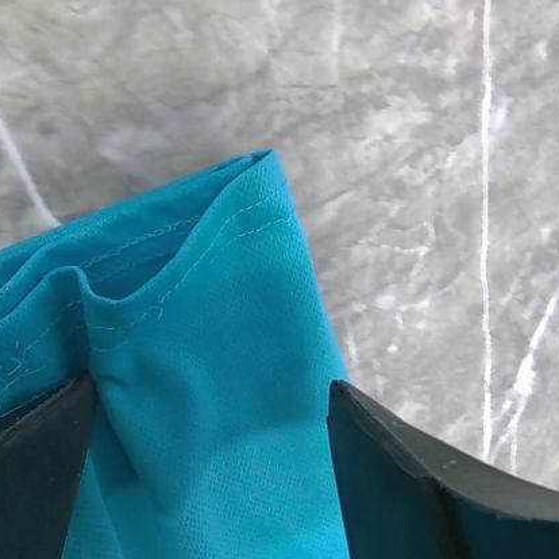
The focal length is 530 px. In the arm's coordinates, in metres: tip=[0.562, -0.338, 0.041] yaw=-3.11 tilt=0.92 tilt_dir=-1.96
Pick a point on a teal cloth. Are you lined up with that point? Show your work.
Teal cloth: pixel (178, 293)
Where the gripper would land if lowered straight down: (198, 386)
Gap right in the image ≈ -0.006 m
Gap up in the image ≈ 0.027 m
Image right, in the arm's axes = (cos(yaw), sin(yaw)) = (cos(-3.11), sin(-3.11)) = (-1.000, -0.032)
Image up, in the arm's axes = (-sin(yaw), cos(yaw)) = (0.032, -1.000)
Move = gap right × image right + gap up × image up = -0.006 × (-1.000, -0.032) + 0.027 × (0.032, -1.000) = (0.007, -0.027) m
Goal = tip + move = (0.562, -0.338) + (0.007, -0.027) = (0.569, -0.365) m
Length of the move = √(0.007² + (-0.027)²) = 0.028 m
Lined up (within 0.02 m)? 0.028 ≥ 0.02, so no
